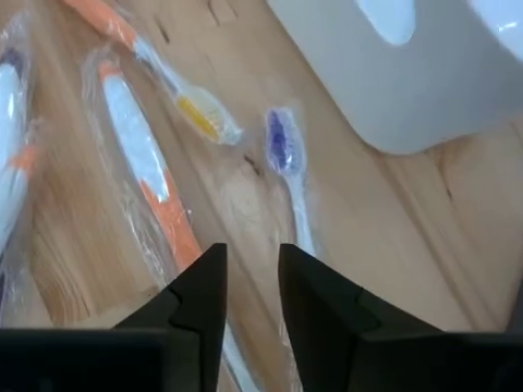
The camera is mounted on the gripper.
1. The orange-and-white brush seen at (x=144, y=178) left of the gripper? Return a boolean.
True
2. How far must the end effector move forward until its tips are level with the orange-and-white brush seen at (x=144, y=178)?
4.4 centimetres.
